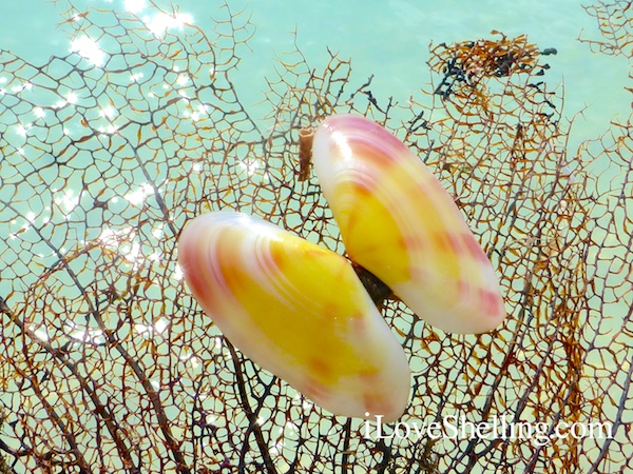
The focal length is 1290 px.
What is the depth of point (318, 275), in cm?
23.1
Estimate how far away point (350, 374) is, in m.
0.234
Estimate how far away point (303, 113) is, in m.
0.270
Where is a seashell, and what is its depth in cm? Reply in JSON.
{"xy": [296, 312], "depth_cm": 23.1}
